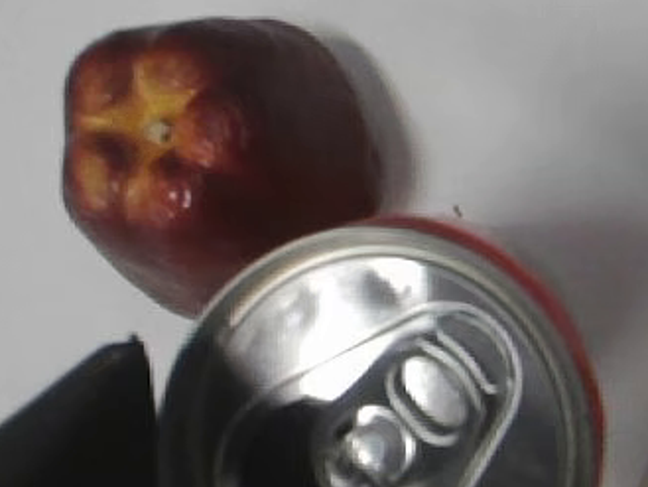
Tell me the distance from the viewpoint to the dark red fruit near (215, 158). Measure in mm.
192 mm.
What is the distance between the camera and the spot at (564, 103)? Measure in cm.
23.3 cm.
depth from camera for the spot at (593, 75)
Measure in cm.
23.1 cm.
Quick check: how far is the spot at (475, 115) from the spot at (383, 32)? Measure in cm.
3.3 cm.
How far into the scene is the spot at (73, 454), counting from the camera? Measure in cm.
10.0 cm.
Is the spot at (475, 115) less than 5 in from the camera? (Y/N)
N.
